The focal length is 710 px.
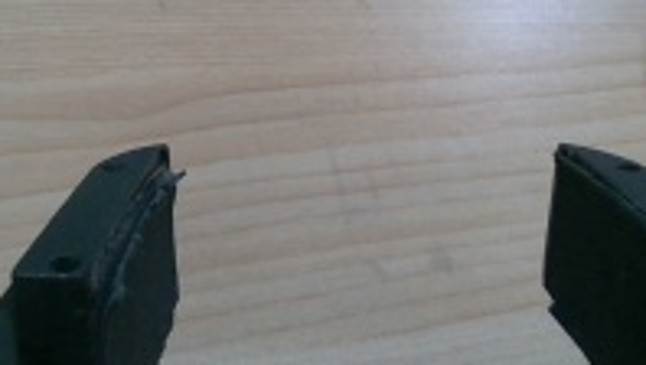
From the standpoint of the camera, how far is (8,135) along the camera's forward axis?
180mm

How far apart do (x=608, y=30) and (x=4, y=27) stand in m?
0.191

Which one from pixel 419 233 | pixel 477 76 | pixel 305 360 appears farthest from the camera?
pixel 477 76

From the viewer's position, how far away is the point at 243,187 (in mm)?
181

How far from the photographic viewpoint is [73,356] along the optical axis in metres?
0.070

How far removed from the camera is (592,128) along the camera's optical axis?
209 mm

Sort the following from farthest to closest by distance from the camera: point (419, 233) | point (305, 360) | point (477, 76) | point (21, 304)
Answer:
point (477, 76) > point (419, 233) > point (305, 360) > point (21, 304)

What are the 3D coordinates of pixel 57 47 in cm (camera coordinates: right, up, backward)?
(-7.7, 3.9, -20.0)

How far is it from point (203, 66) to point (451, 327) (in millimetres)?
100

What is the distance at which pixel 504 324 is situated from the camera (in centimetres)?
16.8

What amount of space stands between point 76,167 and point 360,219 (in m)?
0.073

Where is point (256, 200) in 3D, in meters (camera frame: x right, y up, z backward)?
(-0.017, -0.004, -0.179)

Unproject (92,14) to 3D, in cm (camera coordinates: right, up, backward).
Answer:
(-7.0, 5.1, -21.0)

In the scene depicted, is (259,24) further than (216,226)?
Yes

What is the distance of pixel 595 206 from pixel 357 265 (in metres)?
0.086

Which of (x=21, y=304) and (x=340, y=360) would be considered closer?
(x=21, y=304)

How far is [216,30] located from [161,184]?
0.128m

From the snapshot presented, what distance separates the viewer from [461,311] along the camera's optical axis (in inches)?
6.65

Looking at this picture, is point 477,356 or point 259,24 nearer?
point 477,356

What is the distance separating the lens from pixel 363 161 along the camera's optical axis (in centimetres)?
19.1

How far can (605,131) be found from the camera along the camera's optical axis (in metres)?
0.209

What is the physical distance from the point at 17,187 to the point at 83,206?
0.102 metres

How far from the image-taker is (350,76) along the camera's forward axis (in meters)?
0.209
